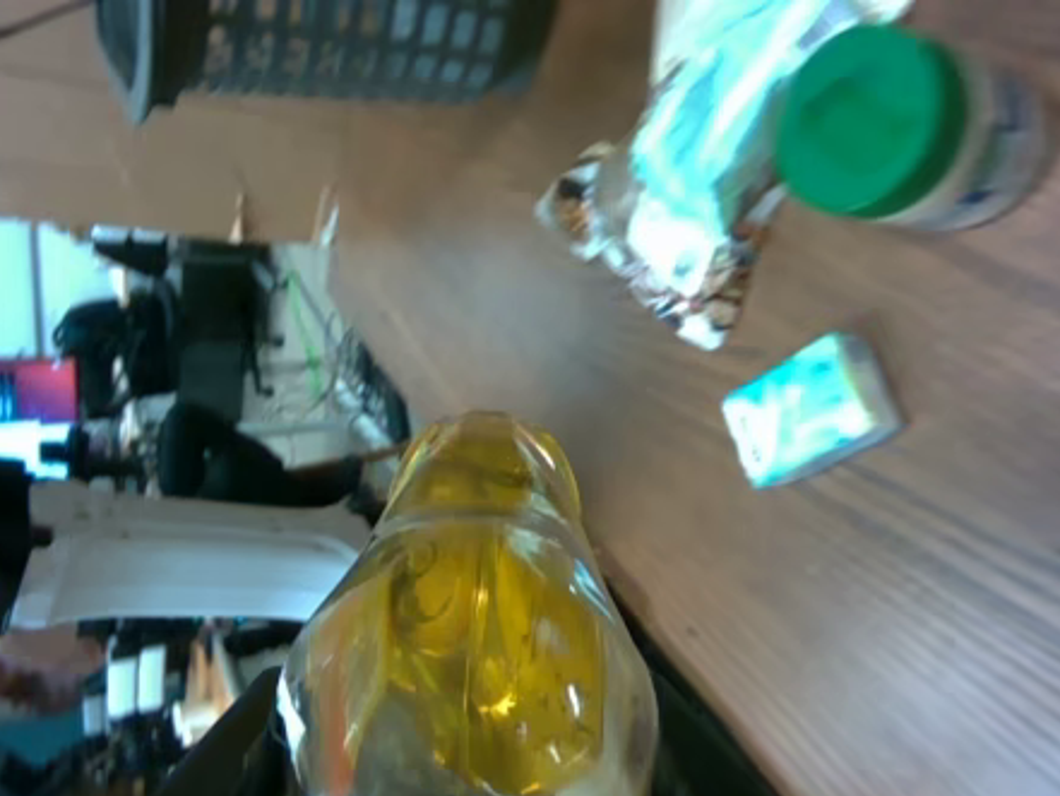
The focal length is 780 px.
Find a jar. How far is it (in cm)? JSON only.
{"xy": [912, 135], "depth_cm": 26.3}
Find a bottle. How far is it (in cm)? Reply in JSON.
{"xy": [409, 725], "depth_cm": 8.7}
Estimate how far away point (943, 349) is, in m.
0.339
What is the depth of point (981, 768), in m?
0.333
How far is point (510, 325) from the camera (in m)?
0.634
